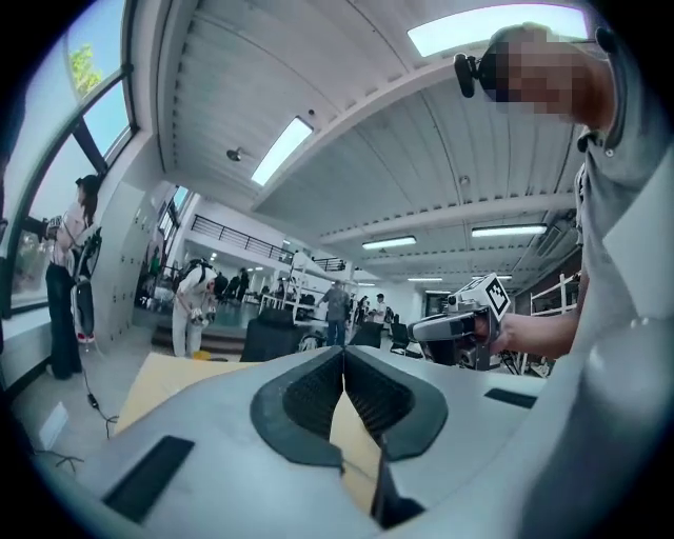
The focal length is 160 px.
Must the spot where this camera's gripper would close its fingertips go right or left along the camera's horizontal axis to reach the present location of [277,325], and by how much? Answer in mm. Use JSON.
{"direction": "left", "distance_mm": 634}

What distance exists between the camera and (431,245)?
3850 mm

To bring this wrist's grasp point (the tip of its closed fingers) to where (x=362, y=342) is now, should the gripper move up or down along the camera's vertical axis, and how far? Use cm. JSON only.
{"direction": "down", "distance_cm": 89.7}

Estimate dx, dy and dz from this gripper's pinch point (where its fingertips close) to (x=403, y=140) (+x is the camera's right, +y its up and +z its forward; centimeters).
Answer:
(70.0, 150.2, 134.1)

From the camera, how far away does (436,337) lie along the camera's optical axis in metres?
0.204

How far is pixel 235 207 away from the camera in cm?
288.5

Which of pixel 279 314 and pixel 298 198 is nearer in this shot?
pixel 279 314

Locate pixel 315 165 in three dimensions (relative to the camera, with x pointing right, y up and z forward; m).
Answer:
(-0.375, 1.483, 2.058)

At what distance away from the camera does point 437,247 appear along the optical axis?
387.7cm

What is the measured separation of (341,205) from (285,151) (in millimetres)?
1638

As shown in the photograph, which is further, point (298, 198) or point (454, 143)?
point (298, 198)

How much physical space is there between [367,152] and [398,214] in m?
1.452

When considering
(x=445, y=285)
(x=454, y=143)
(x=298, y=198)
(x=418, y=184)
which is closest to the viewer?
(x=454, y=143)

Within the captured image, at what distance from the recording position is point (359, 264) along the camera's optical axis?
188.26 inches

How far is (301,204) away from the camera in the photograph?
3.076 metres

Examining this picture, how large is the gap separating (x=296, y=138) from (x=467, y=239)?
385.7 cm

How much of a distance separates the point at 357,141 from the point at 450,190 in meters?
1.515

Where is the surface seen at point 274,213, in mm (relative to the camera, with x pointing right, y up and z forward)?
(-1604, 1319, 3540)

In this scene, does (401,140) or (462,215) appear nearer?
(401,140)

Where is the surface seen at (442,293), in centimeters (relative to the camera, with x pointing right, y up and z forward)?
(352.4, -87.5, 496.0)

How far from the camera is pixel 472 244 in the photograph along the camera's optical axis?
3.267 m

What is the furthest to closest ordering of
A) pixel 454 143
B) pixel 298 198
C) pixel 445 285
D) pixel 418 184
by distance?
pixel 445 285, pixel 298 198, pixel 418 184, pixel 454 143

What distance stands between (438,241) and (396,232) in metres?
1.139

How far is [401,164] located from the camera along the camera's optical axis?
1.788m

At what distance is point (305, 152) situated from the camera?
1618mm

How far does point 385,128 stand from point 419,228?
2282 millimetres

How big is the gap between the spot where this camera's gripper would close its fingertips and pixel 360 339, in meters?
2.052
